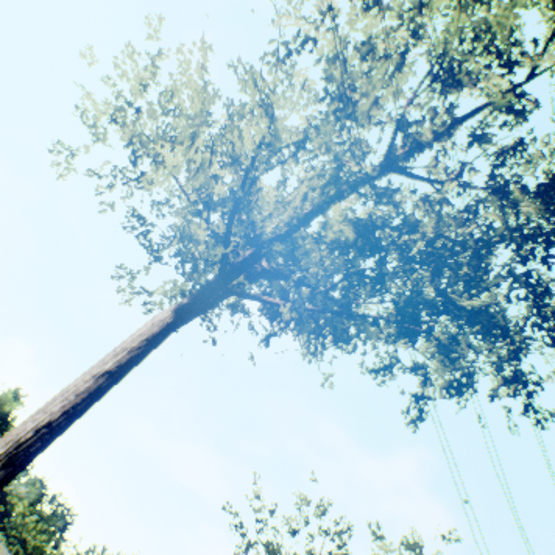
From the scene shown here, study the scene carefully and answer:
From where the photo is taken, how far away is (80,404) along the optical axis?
318 inches

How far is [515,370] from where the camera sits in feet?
39.7

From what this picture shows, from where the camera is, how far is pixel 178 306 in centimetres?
1024

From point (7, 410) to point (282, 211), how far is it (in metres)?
65.4

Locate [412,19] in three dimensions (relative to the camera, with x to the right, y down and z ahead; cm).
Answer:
(218, -429, 839)

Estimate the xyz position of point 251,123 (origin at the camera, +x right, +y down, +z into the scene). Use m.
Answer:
(-0.60, -3.29, 10.53)

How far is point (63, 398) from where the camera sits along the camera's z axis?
799cm

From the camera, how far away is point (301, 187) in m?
9.97

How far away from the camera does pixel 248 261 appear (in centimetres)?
1106

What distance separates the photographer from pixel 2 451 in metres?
7.09

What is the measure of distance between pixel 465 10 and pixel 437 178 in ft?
16.0

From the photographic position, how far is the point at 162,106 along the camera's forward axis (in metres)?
19.8

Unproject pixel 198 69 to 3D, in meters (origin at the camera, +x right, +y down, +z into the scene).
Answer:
(-1.50, -3.89, 9.08)

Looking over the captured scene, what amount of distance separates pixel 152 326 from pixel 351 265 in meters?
8.60

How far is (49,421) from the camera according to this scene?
765 cm
